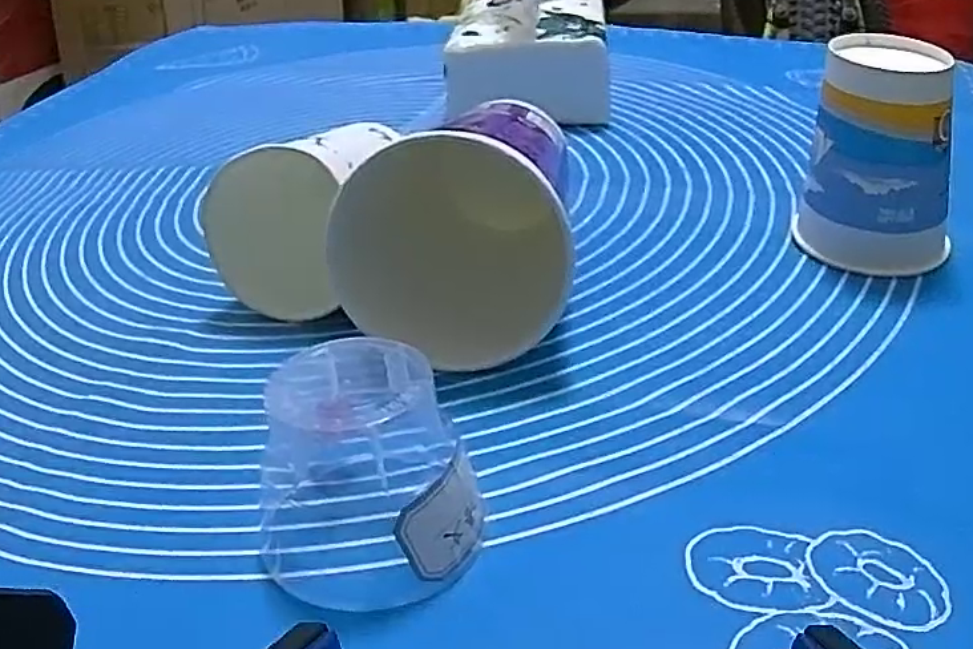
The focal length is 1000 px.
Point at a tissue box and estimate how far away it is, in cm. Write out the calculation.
Position in the image: (550, 65)
Edges: (444, 55), (606, 55)
Size in the image = 606 - 444 = 162 px
Actual size ≈ 8.8 cm
Distance = focal length · actual size / size in the image = 1000 · 8.8 / 162 = 54.3 cm
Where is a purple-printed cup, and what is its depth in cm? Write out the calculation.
Position in the image: (447, 240)
Edges: (443, 126), (456, 370)
Size in the image = √((456 - 443)² + (370 - 126)²) = 244 px
Actual size ≈ 8.1 cm
Distance = focal length · actual size / size in the image = 1000 · 8.1 / 244 = 33.2 cm
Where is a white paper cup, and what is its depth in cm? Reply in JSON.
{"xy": [269, 202], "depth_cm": 34.2}
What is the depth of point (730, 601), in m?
0.245
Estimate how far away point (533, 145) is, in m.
0.345
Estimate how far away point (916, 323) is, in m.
0.358
